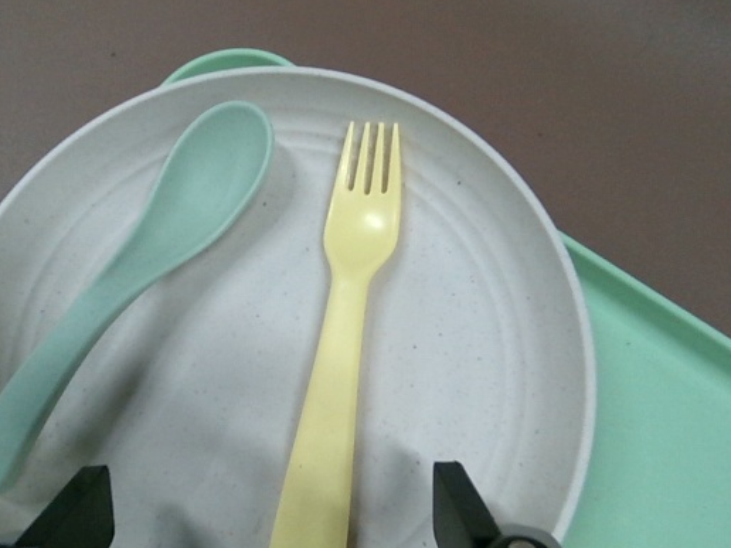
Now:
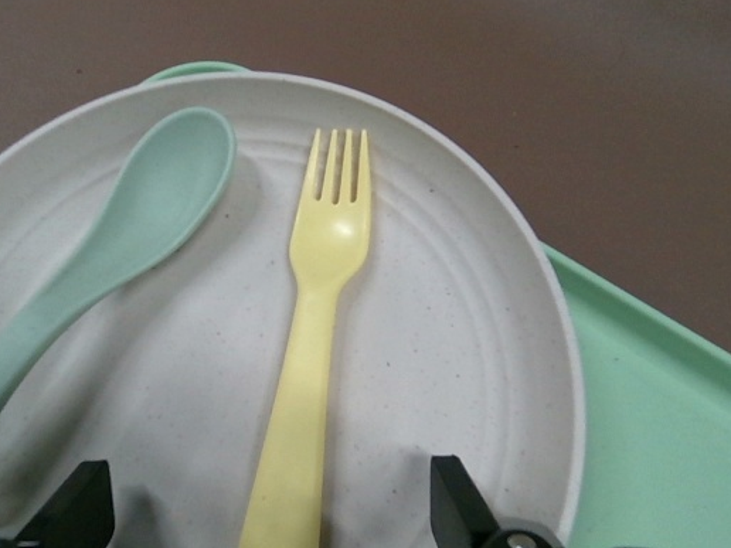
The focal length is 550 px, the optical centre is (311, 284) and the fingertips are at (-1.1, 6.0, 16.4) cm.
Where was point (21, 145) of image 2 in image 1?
[75, 137]
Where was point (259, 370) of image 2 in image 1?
[296, 350]
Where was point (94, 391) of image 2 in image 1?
[144, 366]
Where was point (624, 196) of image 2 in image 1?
[644, 185]
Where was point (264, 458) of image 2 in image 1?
[300, 430]
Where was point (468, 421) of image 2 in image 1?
[487, 400]
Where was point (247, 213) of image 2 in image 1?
[283, 201]
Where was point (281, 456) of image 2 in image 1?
[316, 429]
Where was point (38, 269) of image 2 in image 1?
[92, 254]
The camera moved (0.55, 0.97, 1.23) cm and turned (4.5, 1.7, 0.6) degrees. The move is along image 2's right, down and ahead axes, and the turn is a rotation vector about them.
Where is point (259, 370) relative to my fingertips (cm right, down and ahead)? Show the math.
Match in image 1: (296, 350)
Lens distortion: small
Without the rotation = (296, 350) rotated by (-4.5, -1.7, -0.6) degrees = (280, 395)
Disparity in y = 395 - 370 = 25 px
Pixels from centre = 395 - 284 = 111 px
Depth = (focal length · move down - pixels from centre · move ahead) / disparity = (550 · 0.97 - 111 · 1.23) / 25 = (533.5 - 136.53) / 25 = 396.97 / 25 = 15.9 cm
Right of the camera = (x - centre x) · depth / focal length = (259 - 311) · 15.9 / 550 = -1.5 cm
Down from the camera = (y - centre y) · depth / focal length = (370 - 284) · 15.9 / 550 = 2.5 cm
From the fingertips = (right, down, depth) - fingertips = (-1.5, 2.5, 15.9) - (-1.1, 6.0, 16.4) = (-0.4, -3.5, -0.5) cm
Between the fingers? no
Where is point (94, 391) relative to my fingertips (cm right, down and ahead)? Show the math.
Match in image 1: (144, 366)
Lens distortion: small
Without the rotation = (144, 366) rotated by (-4.5, -1.7, -0.6) degrees = (124, 414)
Disparity in x = 124 - 94 = 30 px
Pixels from centre = 124 - 311 = -187 px
Depth = (focal length · move right - pixels from centre · move ahead) / disparity = (550 · 0.55 - (-187) · 1.23) / 30 = (302.5 - (-230.01)) / 30 = 532.51 / 30 = 17.8 cm
Right of the camera = (x - centre x) · depth / focal length = (94 - 311) · 17.8 / 550 = -7.0 cm
Down from the camera = (y - centre y) · depth / focal length = (391 - 284) · 17.8 / 550 = 3.5 cm
From the fingertips = (right, down, depth) - fingertips = (-7.0, 3.5, 17.8) - (-1.1, 6.0, 16.4) = (-5.9, -2.5, 1.4) cm
Between the fingers? no
